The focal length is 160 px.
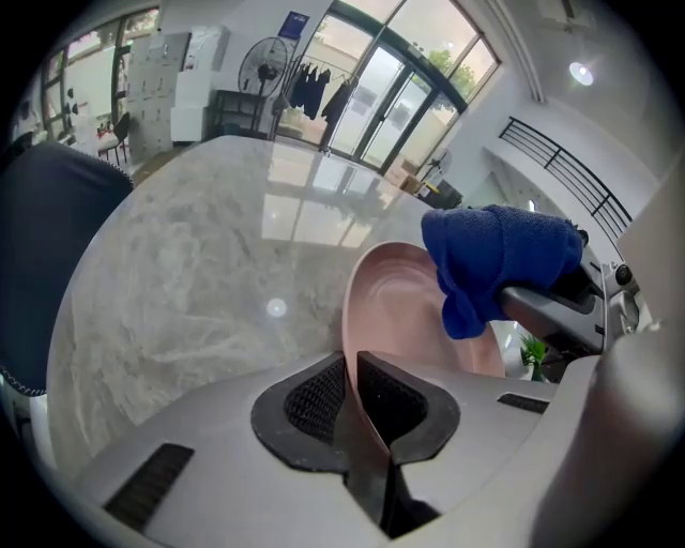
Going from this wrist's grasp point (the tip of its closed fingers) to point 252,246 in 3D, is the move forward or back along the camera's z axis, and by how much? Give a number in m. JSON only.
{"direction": "forward", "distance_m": 0.026}

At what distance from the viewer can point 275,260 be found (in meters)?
0.140

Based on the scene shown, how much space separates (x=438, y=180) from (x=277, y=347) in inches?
187.56

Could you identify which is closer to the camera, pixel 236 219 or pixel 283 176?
pixel 236 219

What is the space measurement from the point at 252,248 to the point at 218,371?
0.336ft

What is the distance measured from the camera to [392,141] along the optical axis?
2.920m

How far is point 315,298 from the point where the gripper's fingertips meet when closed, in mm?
55

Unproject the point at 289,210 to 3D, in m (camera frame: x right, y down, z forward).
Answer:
(-0.072, -0.078, 0.187)

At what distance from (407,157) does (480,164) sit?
2.476 metres

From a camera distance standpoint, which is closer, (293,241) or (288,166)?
(293,241)

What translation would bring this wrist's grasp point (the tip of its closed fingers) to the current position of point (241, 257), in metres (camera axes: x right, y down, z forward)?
(-0.100, -0.068, 0.015)

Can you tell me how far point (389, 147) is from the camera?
118.96 inches

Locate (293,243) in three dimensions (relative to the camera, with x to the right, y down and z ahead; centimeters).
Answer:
(-5.6, -3.1, 16.0)

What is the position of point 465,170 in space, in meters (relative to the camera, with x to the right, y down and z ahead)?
(3.331, -2.953, 3.600)

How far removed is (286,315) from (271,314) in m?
0.011

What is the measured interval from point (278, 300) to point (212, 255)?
0.229ft

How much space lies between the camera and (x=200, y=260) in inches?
4.13

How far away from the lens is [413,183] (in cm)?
306.0

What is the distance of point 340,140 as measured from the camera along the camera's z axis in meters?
2.698

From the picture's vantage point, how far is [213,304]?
0.095 meters

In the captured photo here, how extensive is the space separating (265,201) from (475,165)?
5876mm

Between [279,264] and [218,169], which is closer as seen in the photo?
[279,264]

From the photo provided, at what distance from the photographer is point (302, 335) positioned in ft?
0.362

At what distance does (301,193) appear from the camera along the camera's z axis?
0.729 ft

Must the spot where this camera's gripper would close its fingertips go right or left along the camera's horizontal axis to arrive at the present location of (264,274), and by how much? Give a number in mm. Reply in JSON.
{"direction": "left", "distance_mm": 78}

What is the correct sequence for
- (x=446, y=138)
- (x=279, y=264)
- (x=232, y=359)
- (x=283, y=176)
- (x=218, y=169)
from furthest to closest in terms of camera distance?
(x=446, y=138), (x=283, y=176), (x=218, y=169), (x=279, y=264), (x=232, y=359)

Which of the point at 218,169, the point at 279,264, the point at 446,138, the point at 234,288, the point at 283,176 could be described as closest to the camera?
the point at 234,288
